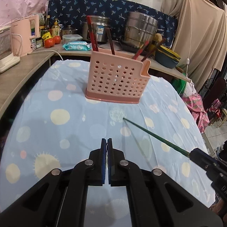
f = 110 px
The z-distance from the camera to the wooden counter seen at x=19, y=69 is 286 millimeters.
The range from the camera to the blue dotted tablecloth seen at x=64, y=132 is 228 millimeters.
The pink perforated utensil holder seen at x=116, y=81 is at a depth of 288 millimeters.
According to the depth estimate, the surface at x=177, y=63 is 728 millimeters from the camera.
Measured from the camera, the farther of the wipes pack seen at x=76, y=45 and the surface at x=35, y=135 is the wipes pack seen at x=76, y=45.
